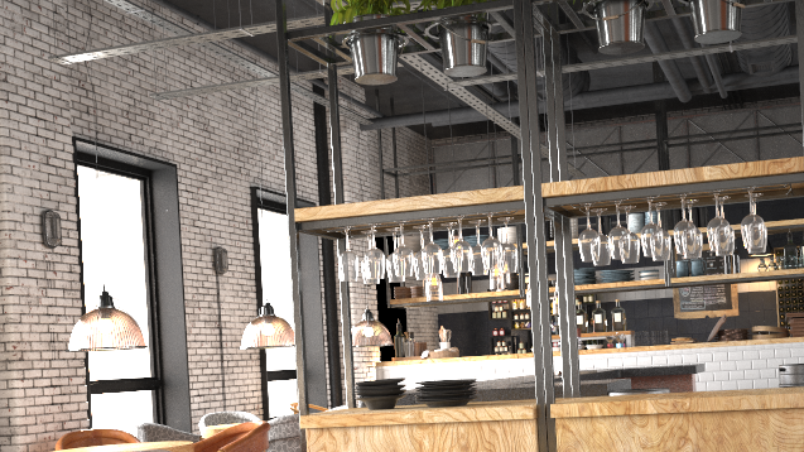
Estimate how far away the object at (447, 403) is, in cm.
545.1
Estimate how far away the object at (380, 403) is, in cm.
556.9
